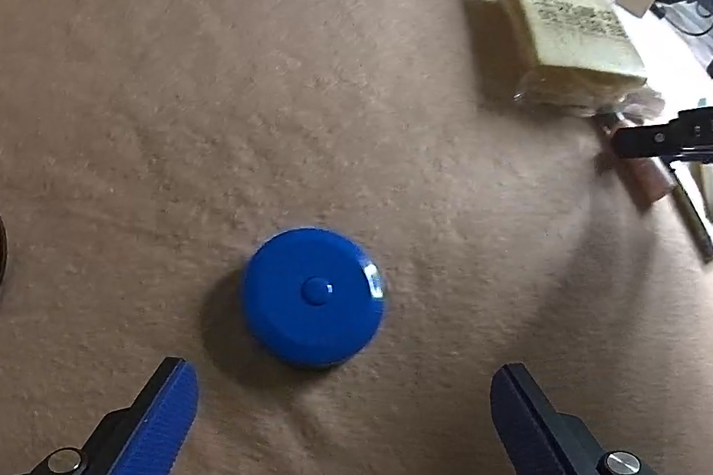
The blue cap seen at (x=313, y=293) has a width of 1.9 inches.
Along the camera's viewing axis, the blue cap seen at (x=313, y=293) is 6.3 inches out.
